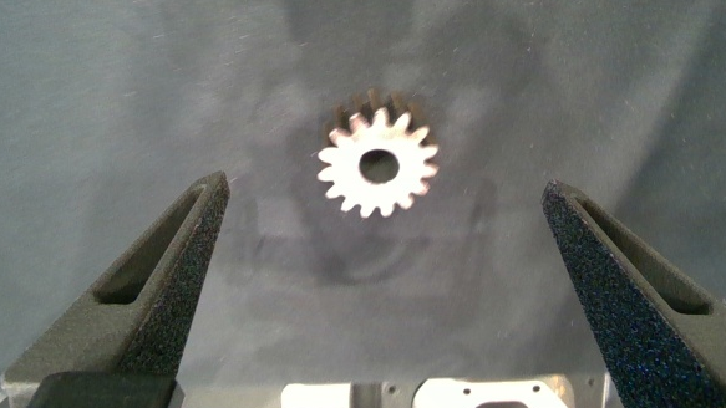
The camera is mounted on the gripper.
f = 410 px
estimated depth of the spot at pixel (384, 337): 23 cm
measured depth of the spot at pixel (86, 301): 7 cm
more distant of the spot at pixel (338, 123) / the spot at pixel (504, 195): The spot at pixel (504, 195)
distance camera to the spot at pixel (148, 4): 13 cm
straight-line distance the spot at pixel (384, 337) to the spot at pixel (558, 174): 12 cm
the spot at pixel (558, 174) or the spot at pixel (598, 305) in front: The spot at pixel (598, 305)
